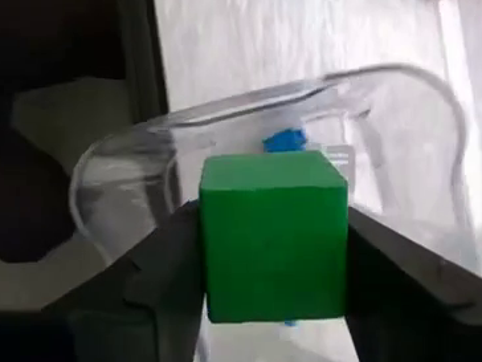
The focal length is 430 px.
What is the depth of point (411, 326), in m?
0.071
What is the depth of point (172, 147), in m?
0.291
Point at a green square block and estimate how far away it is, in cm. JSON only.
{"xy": [274, 235], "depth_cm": 8.7}
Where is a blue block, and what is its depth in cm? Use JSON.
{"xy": [282, 141], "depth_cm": 25.0}
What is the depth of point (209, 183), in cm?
9.1
